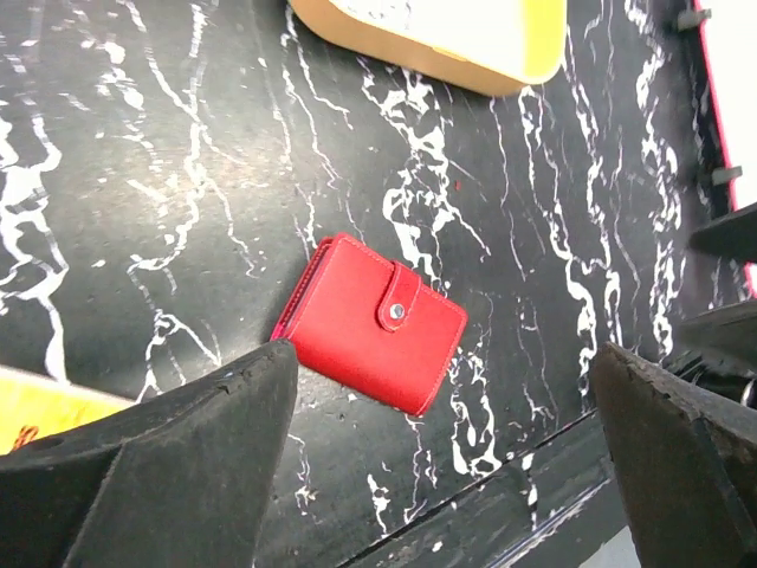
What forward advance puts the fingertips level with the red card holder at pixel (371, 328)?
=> Approx. 9.1 centimeters.
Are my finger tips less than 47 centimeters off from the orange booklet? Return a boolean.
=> true
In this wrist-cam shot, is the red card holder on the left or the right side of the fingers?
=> Left, I think.
